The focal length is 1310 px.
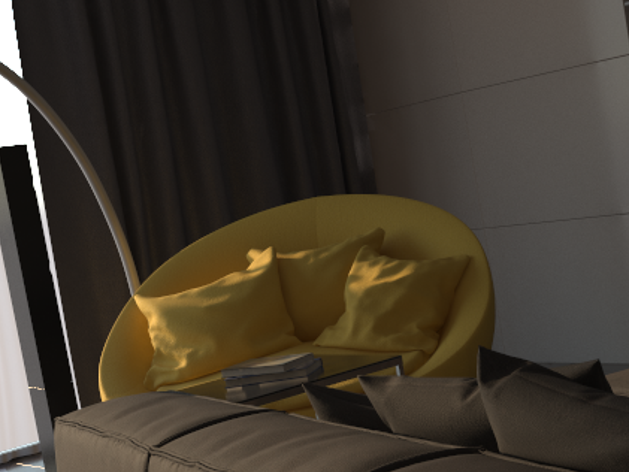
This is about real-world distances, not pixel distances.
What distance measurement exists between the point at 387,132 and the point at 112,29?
1645mm

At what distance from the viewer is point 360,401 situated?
7.74ft

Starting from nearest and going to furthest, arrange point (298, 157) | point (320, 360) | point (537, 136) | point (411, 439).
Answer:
point (411, 439), point (320, 360), point (537, 136), point (298, 157)

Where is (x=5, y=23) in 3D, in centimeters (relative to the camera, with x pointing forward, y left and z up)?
(663, 146, 102)

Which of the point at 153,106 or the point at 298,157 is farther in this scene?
the point at 298,157

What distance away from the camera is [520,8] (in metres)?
6.17

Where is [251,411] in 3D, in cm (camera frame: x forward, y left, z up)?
(244, 11, -32)

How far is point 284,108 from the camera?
7.20 metres

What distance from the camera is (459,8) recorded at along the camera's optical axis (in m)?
6.52

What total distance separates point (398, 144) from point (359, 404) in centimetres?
501

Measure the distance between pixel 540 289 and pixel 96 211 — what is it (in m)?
2.14

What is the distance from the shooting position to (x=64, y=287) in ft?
20.6

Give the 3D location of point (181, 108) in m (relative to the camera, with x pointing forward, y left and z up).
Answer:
(6.84, 0.66, 0.64)

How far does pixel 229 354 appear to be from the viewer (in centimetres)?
494

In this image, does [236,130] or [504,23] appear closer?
[504,23]

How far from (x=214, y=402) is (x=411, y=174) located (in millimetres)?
4623

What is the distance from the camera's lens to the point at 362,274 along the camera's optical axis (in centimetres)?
500

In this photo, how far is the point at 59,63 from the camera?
6.41 m

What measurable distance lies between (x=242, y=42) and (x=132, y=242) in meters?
1.22

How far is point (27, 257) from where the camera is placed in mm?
3262

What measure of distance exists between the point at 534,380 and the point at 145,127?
513 centimetres

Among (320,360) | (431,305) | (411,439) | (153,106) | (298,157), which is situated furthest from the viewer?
(298,157)

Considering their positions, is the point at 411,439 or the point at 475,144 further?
the point at 475,144
